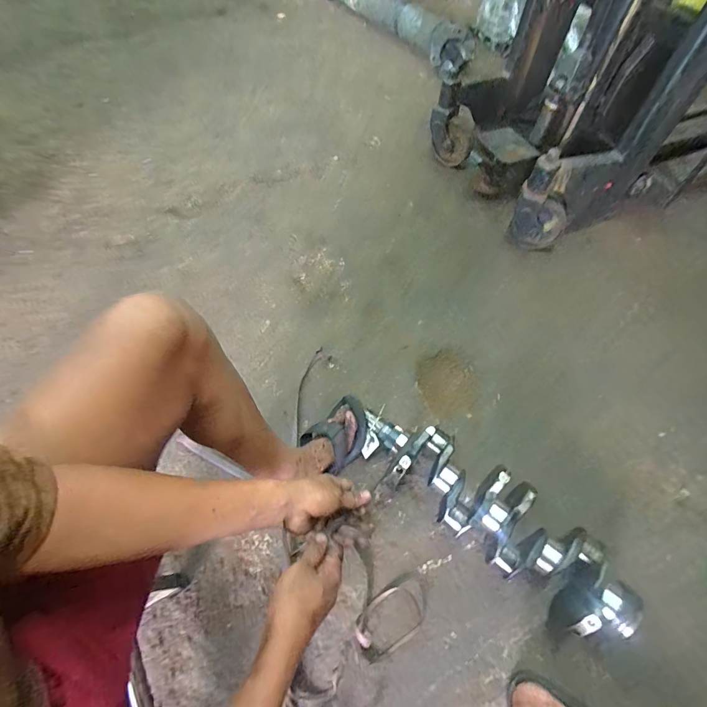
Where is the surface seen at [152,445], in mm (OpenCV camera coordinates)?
(-226, 104, 413)

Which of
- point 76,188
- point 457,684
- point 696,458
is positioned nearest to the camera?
point 457,684

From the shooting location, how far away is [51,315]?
1.039m

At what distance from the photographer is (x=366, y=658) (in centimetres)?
63.9

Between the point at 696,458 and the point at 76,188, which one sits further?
the point at 76,188

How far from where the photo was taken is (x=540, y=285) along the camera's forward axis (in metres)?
1.071

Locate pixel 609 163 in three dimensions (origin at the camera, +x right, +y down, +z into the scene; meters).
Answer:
(0.659, -0.488, 0.948)

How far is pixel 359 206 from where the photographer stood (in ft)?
4.082

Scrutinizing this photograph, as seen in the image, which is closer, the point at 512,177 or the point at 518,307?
the point at 518,307

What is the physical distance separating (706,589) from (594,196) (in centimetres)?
93.9

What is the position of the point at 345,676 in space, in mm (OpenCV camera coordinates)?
(-14, 551, 629)

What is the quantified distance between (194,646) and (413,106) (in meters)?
1.808

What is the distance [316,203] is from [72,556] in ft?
3.852

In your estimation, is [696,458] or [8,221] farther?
[8,221]

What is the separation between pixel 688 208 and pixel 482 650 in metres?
1.530

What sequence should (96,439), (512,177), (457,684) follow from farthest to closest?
(512,177)
(457,684)
(96,439)

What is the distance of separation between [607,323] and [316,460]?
0.867 meters

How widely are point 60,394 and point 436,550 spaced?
0.668m

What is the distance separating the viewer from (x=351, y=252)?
1123 millimetres

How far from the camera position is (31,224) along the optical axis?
1.232m

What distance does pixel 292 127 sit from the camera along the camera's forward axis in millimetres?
1423

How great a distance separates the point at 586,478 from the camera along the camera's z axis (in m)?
0.797

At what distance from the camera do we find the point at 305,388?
35.35 inches
